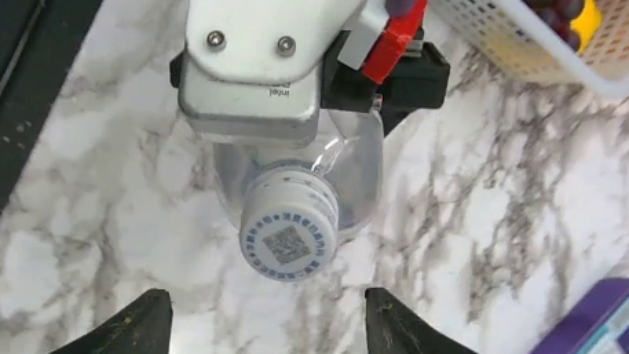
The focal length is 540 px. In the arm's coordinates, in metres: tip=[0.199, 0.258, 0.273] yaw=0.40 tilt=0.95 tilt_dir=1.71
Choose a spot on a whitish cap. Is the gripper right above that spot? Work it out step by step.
Whitish cap: at (286, 236)
Where the gripper would land: (154, 270)
Gap right in the image ≈ 0.009 m
Gap up in the image ≈ 0.018 m
Image right, in the arm's axes = (cos(yaw), sin(yaw)) = (cos(0.40), sin(0.40)) = (0.921, 0.389)
Image up, in the arm's axes = (-sin(yaw), cos(yaw)) = (-0.389, 0.921)
Move = gap right × image right + gap up × image up = 0.009 × (0.921, 0.389) + 0.018 × (-0.389, 0.921) = (0.001, 0.020) m
Target = tip + move = (0.199, 0.258) + (0.001, 0.020) = (0.200, 0.278) m
Length of the move = √(0.001² + 0.020²) = 0.02002 m
Lined up (within 0.02 m)? 0.02002 ≥ 0.02, so no
